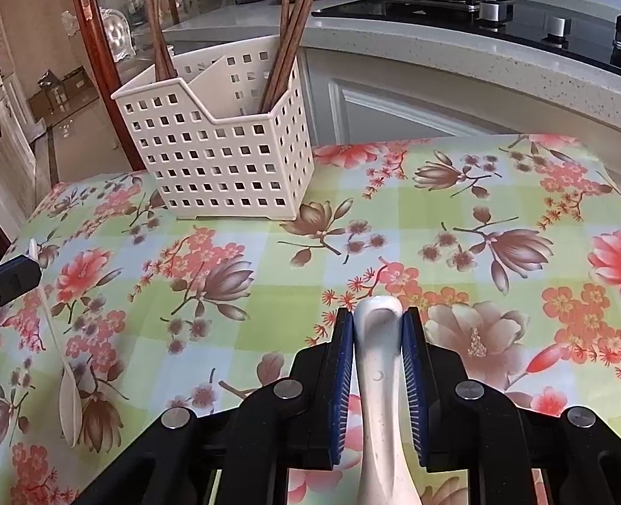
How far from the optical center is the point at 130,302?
11.62 inches

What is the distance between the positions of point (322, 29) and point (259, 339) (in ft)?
1.59

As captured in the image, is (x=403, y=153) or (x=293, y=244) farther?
(x=403, y=153)

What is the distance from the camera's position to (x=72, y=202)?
0.45m

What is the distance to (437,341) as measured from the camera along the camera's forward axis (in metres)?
0.22

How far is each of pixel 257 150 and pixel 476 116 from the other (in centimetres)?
32.0

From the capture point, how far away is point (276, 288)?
0.28 m

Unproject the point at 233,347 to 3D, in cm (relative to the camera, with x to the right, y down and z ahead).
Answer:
(-5.5, 6.6, 24.7)

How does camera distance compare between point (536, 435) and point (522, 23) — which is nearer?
point (536, 435)

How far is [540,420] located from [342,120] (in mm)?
649

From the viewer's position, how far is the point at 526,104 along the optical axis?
0.34m

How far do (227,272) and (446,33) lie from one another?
400mm

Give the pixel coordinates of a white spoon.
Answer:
[384,444]

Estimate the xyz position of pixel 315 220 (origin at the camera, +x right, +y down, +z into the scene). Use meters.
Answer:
(0.004, -0.028, 0.319)

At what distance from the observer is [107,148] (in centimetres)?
248.2

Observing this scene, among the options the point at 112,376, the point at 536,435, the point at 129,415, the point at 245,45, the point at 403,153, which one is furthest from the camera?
the point at 403,153

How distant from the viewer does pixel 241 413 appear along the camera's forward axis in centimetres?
7.4

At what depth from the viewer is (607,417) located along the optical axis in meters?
0.15
